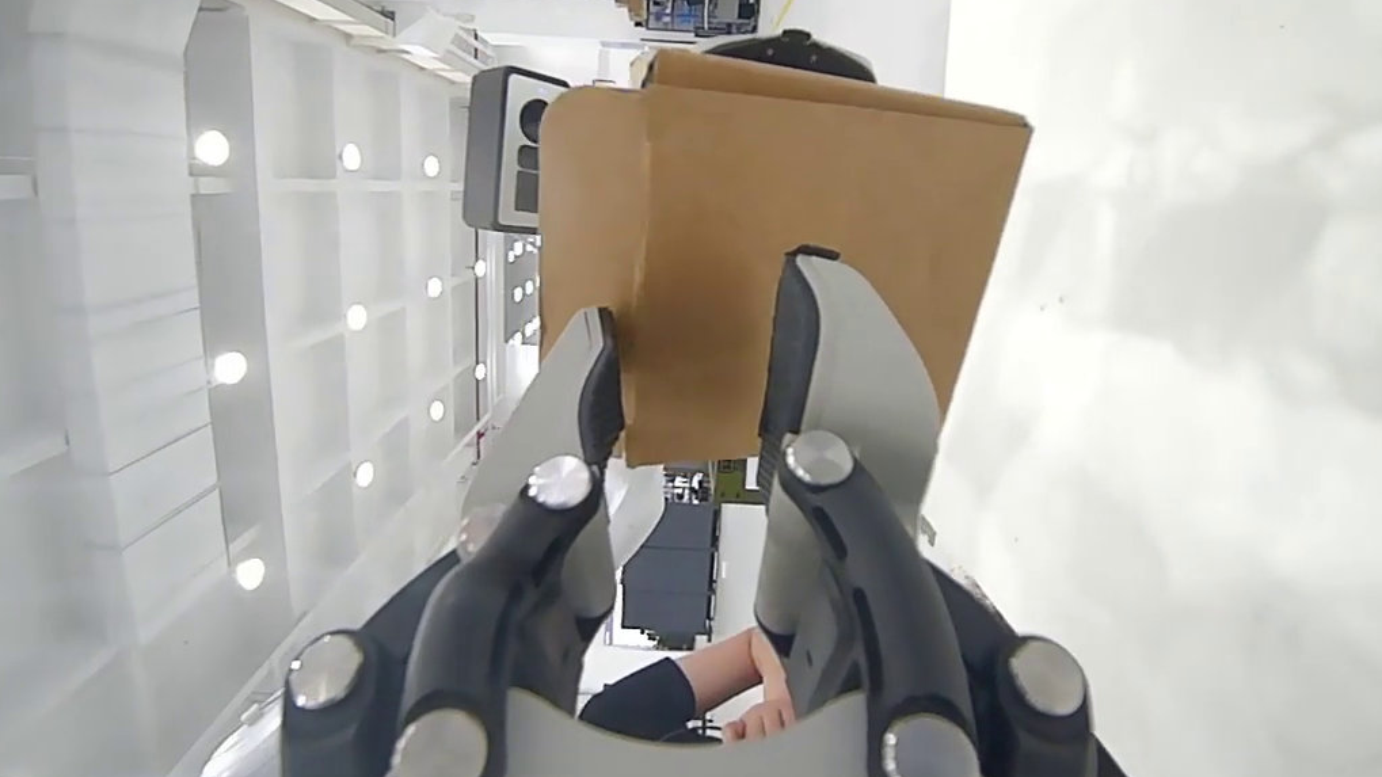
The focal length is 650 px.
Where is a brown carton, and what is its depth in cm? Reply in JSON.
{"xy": [678, 189], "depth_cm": 13.5}
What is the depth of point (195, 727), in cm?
367.3
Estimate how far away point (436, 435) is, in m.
5.800
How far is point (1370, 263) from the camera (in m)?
0.224
